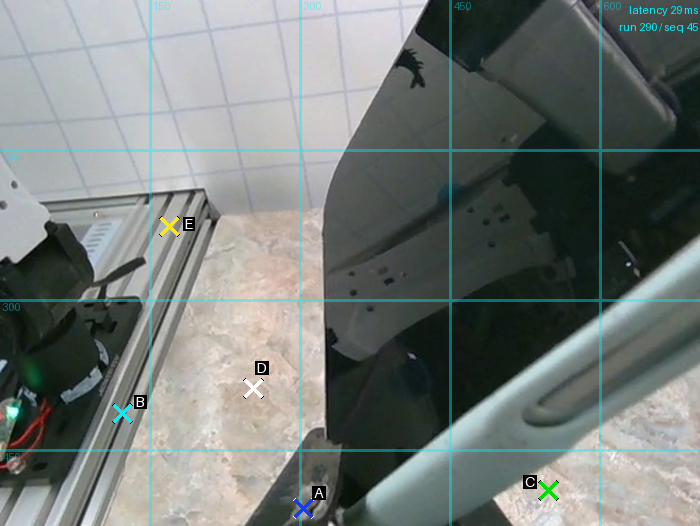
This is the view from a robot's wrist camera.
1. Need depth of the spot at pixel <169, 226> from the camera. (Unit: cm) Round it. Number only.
68
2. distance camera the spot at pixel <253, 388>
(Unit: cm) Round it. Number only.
46
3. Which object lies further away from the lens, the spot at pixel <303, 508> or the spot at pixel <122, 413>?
spot at pixel <122, 413>
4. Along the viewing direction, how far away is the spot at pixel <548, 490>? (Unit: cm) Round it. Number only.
37
